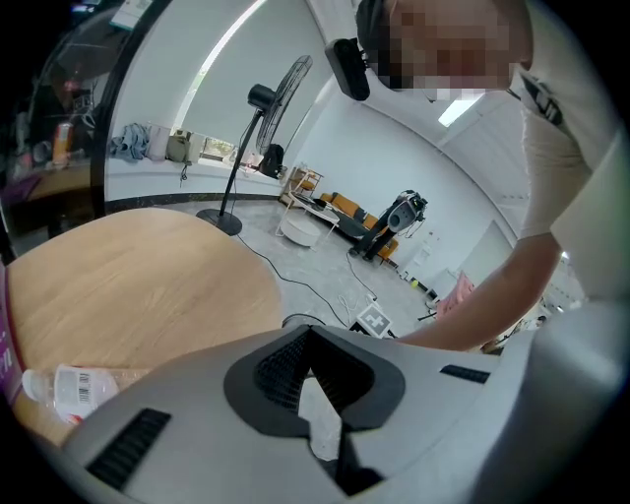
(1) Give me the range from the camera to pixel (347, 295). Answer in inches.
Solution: around 52.2 inches
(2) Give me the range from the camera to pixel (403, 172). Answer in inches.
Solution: around 103.6 inches
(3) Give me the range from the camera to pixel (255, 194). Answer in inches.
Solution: around 80.6 inches
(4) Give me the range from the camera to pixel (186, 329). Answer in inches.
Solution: around 6.6 inches
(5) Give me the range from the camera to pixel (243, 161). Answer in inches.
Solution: around 65.2 inches
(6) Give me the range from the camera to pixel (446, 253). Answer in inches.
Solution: around 108.4 inches
